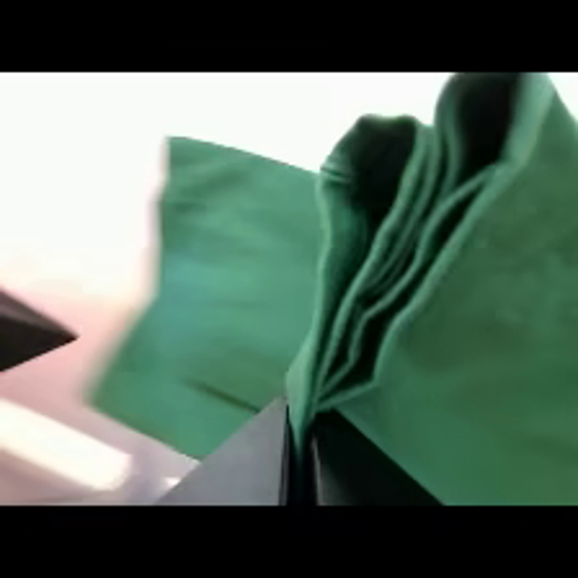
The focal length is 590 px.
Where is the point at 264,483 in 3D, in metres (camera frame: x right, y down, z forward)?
(0.003, 0.031, 0.111)

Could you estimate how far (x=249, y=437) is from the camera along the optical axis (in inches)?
5.19

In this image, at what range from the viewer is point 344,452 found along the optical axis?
4.90 inches

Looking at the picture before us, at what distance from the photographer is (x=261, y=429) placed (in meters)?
0.137

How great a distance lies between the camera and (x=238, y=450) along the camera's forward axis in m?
0.125

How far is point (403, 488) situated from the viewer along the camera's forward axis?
0.357 feet

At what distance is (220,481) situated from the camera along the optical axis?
11.2 centimetres

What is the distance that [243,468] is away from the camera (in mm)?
117

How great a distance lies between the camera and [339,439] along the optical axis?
13.1cm

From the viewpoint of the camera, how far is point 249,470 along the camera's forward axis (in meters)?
0.115
